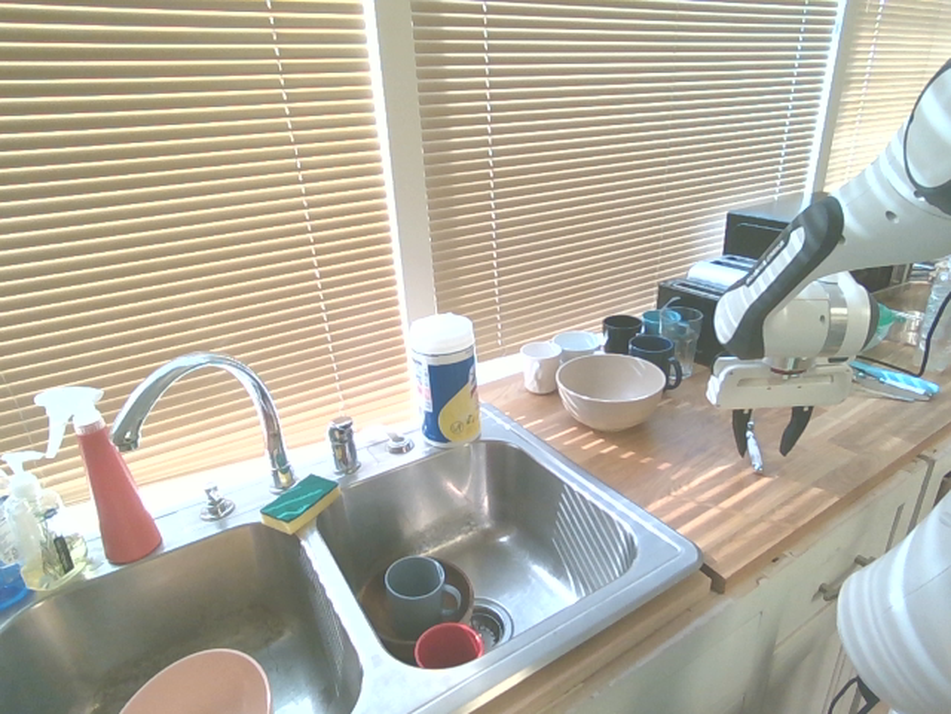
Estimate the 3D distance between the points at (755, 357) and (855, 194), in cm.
23.7
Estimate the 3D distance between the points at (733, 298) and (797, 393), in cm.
25.2
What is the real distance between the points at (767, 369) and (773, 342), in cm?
15.9
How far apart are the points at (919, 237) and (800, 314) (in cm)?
19.1
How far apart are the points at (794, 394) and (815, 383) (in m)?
0.032
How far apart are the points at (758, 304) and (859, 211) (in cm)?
14.8
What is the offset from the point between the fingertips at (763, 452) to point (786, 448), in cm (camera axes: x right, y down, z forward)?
3.5, -0.8, -0.5
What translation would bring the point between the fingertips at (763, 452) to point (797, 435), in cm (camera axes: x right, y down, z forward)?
3.8, -3.2, -3.0
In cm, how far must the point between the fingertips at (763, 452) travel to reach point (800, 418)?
8.1
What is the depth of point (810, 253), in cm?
56.5
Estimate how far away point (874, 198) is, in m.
0.512
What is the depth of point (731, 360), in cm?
84.5
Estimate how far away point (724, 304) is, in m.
0.719
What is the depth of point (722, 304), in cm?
72.3
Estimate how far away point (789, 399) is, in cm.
85.8
